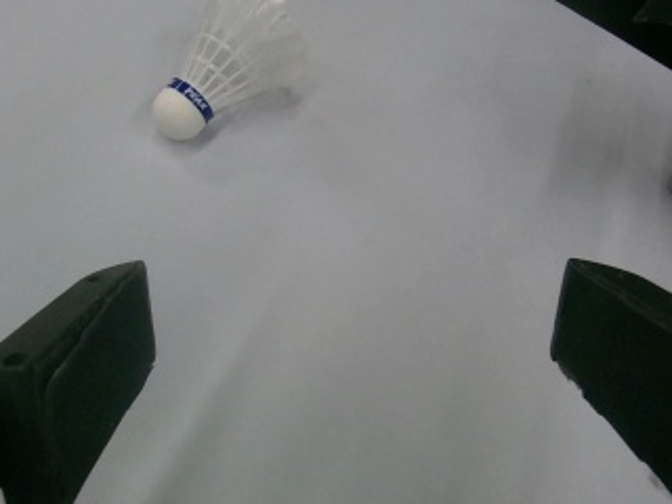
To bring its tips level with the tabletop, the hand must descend 9.3 cm.
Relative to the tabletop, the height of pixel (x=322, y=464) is 0.0 cm.
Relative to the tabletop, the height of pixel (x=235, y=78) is 2.8 cm.
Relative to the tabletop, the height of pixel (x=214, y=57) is 3.4 cm.
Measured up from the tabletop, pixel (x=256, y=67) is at 3.1 cm.
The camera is 19.2 cm above the tabletop.
